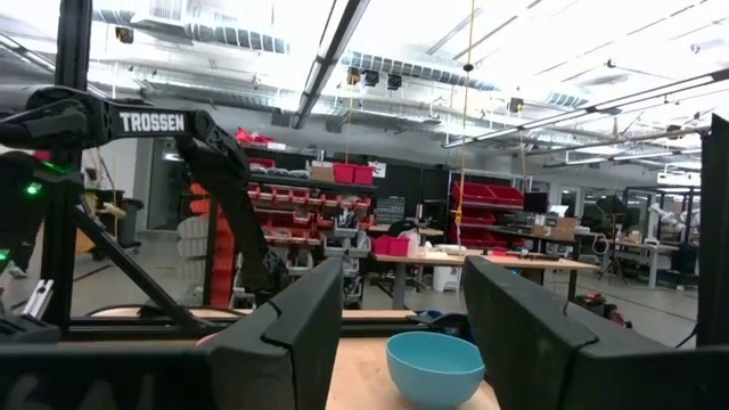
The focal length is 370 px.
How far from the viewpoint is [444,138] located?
5221 millimetres

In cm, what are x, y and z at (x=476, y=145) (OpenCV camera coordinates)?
(159.2, -88.1, 527.3)

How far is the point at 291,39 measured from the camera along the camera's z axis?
3.623 metres

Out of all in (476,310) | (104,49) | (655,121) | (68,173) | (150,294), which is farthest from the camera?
(655,121)

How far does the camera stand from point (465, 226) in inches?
146.47

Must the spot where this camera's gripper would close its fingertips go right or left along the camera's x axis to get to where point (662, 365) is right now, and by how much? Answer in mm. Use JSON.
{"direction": "right", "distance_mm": 24}

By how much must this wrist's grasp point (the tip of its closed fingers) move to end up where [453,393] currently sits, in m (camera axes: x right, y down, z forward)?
(0.106, 0.228, 0.376)

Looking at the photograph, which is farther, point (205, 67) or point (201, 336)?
point (205, 67)

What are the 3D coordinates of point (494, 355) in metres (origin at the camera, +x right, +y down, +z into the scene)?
(0.030, 0.034, 0.085)

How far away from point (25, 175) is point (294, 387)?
1.190ft

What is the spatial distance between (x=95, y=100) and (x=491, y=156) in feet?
17.594

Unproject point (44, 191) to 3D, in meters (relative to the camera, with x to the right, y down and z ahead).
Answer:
(-0.275, -0.013, 0.313)

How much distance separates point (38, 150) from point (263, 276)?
0.423 m

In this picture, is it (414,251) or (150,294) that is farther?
(414,251)

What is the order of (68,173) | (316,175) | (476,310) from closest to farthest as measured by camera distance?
(476,310) → (68,173) → (316,175)

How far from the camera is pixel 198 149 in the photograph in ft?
1.718

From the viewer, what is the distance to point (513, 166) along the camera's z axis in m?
5.264

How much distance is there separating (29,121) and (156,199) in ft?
17.366

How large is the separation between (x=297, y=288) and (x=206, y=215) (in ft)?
8.106

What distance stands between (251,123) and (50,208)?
4.771 meters

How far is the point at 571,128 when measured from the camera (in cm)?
505.4

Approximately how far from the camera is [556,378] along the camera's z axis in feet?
0.206

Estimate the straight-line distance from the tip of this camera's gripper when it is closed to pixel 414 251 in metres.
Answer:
2.466

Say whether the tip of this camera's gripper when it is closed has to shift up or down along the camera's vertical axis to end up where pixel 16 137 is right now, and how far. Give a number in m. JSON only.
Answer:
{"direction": "up", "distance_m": 0.073}

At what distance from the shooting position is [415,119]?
4982mm

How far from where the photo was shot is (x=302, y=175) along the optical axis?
7.594ft

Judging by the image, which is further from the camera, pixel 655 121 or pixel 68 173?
pixel 655 121
